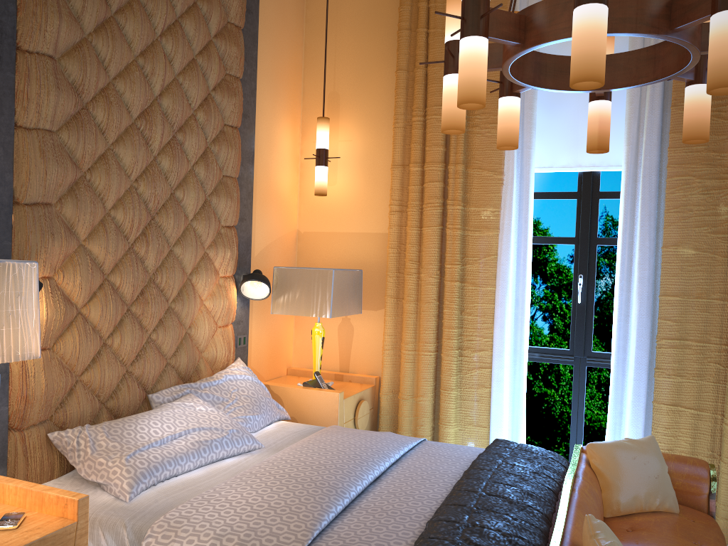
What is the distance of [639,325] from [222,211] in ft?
8.18

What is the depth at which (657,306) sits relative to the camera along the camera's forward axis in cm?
371

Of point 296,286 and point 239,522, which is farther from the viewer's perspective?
point 296,286

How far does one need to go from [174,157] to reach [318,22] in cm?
197

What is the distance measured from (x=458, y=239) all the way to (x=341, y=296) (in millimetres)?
827

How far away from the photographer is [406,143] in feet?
13.7

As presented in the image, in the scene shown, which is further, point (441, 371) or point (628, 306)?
point (441, 371)

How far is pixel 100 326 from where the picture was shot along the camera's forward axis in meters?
2.81

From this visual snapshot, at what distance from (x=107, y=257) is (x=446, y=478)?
5.82 feet

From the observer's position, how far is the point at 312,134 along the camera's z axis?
4.60m

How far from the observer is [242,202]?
3.87 meters

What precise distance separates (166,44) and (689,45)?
7.76 feet

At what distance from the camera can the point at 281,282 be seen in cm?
393

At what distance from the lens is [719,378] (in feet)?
11.6

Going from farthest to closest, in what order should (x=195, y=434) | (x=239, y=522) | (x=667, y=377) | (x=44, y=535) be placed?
1. (x=667, y=377)
2. (x=195, y=434)
3. (x=239, y=522)
4. (x=44, y=535)

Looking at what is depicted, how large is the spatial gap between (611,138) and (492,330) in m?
1.45

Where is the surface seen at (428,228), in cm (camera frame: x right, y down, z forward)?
(41, -37, 404)

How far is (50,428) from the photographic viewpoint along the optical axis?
260 cm

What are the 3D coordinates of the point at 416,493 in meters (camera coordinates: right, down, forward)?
(0.21, 0.82, 2.50)

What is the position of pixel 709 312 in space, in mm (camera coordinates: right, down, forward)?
(1942, 147, 3539)

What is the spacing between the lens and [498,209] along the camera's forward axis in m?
3.95

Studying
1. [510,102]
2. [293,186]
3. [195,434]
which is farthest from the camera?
[293,186]

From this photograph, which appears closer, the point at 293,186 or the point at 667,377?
the point at 667,377
